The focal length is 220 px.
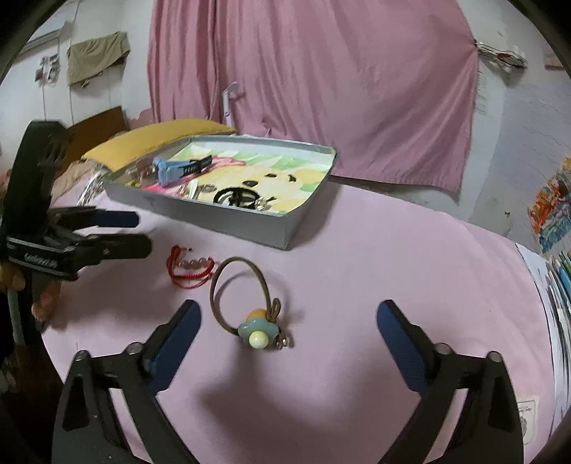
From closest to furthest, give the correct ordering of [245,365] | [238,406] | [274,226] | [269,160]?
[238,406] → [245,365] → [274,226] → [269,160]

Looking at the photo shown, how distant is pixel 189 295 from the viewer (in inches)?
6.47

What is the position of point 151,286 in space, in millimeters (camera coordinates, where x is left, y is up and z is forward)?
(122, -41, 167)

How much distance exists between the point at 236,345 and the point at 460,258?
0.837ft

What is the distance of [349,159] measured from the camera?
1.266 m

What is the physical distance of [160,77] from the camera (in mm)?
1294

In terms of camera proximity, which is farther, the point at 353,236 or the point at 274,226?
the point at 353,236

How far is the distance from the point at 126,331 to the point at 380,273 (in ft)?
0.742

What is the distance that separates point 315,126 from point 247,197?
46.22 inches

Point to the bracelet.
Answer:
(190, 268)

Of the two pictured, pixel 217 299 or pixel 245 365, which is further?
pixel 217 299

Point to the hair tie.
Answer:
(256,332)

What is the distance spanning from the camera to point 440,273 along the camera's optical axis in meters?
0.185

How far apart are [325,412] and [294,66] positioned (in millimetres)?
1455

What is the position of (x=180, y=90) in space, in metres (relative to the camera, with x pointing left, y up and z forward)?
(0.894, 1.260, 1.351)

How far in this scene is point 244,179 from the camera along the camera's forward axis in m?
0.316

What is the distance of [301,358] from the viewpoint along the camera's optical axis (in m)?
0.130

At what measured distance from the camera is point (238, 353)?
0.430 ft

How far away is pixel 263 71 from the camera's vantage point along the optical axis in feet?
3.548
